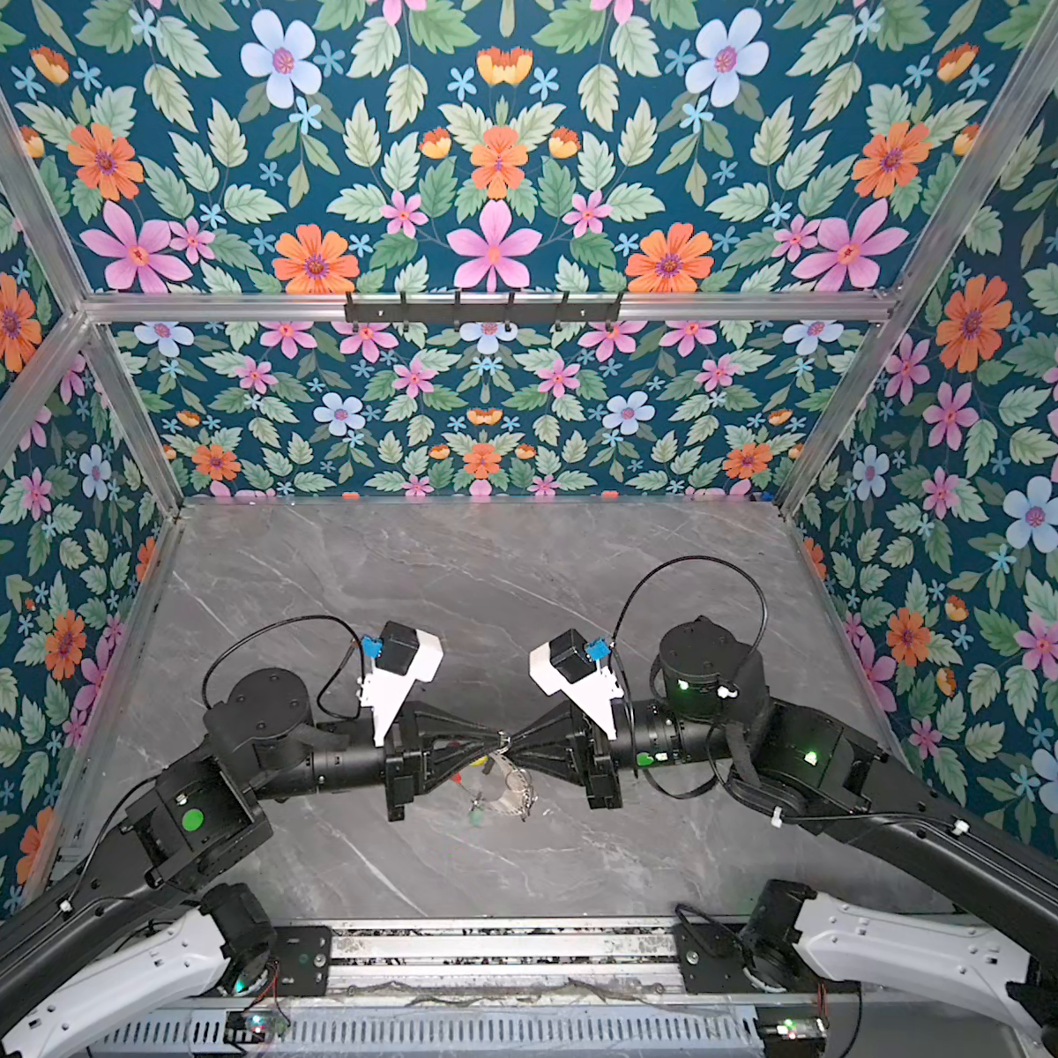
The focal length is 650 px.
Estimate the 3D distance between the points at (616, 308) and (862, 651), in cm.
69.6
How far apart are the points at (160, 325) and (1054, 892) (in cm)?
116.3
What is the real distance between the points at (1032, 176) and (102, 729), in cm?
142.4
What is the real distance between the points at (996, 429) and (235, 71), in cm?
100.7
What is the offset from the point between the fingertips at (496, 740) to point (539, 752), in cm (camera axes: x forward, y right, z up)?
3.4, 4.1, -2.1
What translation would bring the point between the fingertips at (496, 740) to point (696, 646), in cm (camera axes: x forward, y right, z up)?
-5.9, 14.8, 8.8
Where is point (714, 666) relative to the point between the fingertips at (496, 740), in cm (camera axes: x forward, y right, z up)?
-8.1, 15.4, 7.6
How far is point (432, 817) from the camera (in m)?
0.864
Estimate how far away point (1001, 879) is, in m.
0.424
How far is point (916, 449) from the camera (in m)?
0.943
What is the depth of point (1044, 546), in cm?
74.2
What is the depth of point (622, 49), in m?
0.722
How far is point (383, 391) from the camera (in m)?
1.090
